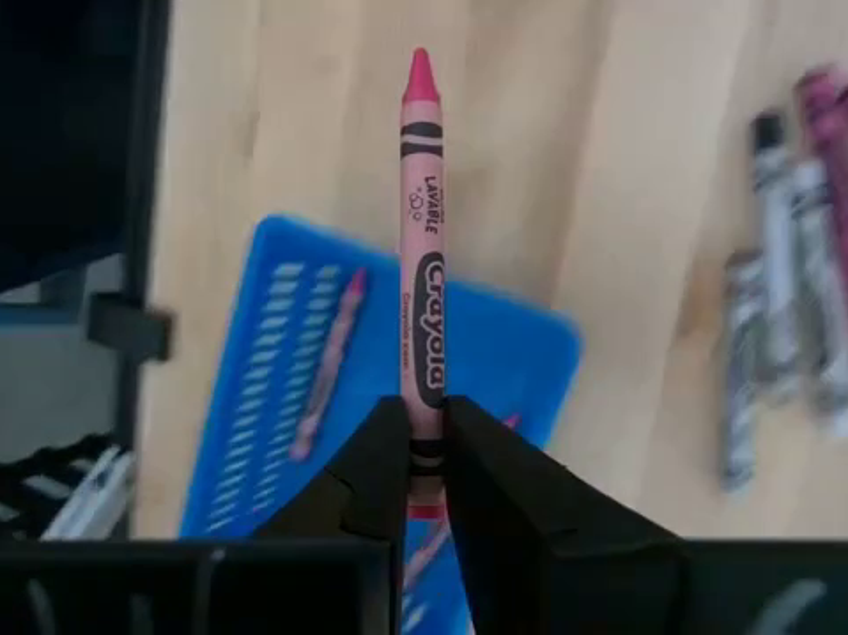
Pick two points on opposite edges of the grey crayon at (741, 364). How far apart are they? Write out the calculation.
Real size: about 7.7 cm
Edge pixels: (737, 489), (746, 252)
Apparent size = sqrt((746 - 737)^2 + (489 - 252)^2) = 237 px
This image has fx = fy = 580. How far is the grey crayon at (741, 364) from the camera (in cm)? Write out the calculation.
Depth = focal length * real size / apparent size = 580 * 7.7 / 237 = 18.8 cm
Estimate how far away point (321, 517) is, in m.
0.063
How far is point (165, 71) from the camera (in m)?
0.278
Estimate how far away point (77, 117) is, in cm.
30.5
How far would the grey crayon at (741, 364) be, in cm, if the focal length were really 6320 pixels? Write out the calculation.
Depth = focal length * real size / apparent size = 6320 * 7.7 / 237 = 205.3 cm
